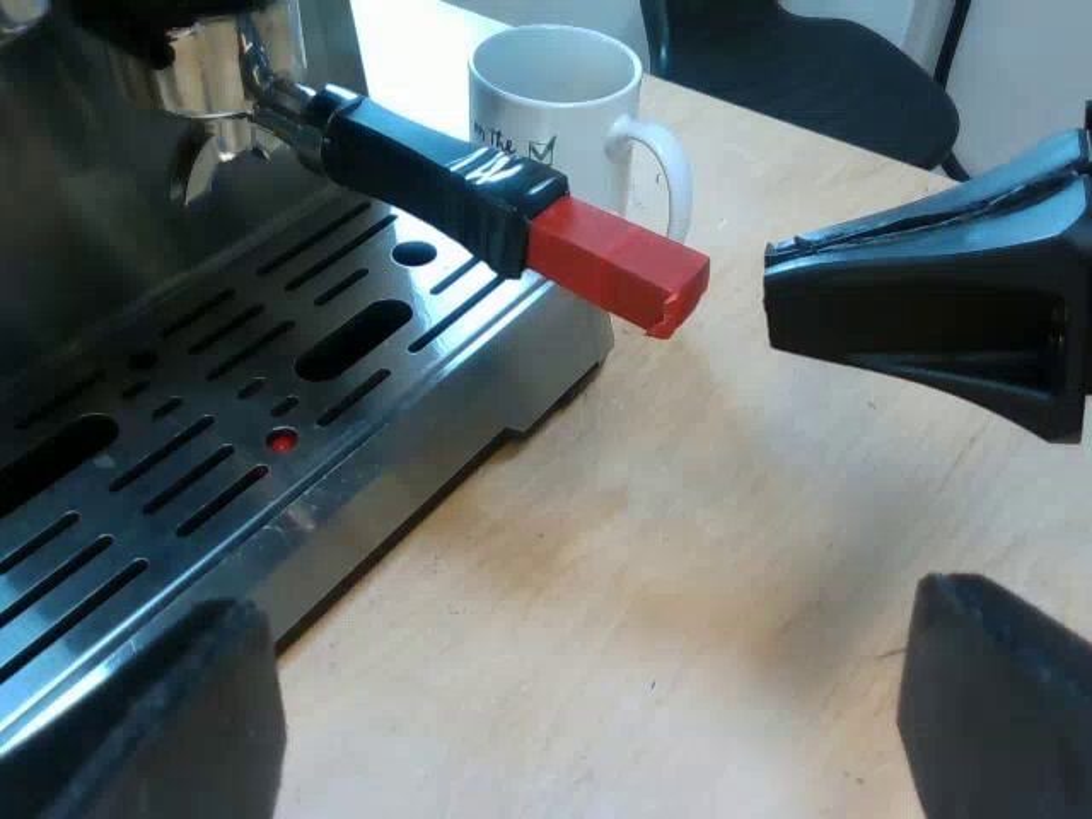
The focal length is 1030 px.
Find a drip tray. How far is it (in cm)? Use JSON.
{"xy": [248, 434], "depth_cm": 35.4}
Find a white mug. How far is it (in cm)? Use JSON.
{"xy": [555, 89], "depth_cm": 52.0}
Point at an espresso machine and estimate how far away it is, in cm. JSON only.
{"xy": [260, 359], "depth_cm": 38.2}
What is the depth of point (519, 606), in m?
0.378
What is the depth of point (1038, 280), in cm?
21.3
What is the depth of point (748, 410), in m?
0.460
